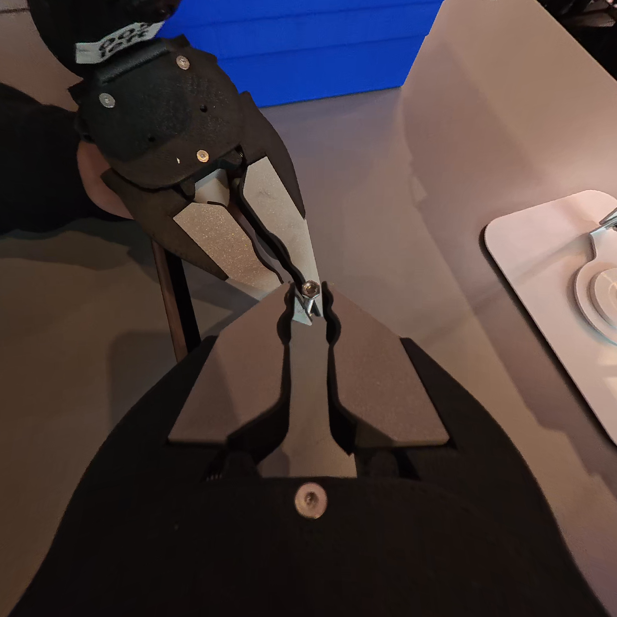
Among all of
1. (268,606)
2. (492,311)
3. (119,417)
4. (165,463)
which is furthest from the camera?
(492,311)

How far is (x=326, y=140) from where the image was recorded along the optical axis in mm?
295

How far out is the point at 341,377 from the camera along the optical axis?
3.12 inches

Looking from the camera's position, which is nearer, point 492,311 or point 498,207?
point 492,311

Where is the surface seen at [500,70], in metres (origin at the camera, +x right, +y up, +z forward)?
(0.244, 0.302, 0.353)

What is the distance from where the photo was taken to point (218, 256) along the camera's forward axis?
5.97 inches

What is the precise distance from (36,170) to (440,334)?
31.8cm

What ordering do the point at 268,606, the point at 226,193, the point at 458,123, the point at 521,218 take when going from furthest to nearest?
the point at 458,123
the point at 521,218
the point at 226,193
the point at 268,606

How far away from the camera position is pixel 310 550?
4.3cm

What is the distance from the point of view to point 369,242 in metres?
0.256

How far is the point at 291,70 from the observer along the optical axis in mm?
273

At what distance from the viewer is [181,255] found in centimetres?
14.5

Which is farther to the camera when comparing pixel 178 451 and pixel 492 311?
pixel 492 311

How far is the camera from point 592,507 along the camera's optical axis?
19.3cm

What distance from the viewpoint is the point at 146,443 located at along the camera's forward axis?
0.062 metres

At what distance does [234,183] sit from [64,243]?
17.4 cm

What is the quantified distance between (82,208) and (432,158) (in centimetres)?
33.0

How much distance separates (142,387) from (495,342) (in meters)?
0.281

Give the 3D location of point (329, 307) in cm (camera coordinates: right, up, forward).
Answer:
(0.9, 0.1, 11.5)

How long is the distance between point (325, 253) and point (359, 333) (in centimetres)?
16.3

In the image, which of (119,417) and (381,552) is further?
(119,417)

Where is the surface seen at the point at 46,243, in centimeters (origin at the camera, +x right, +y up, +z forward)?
(-22.0, 5.5, 23.4)

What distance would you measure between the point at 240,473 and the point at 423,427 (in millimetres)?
43
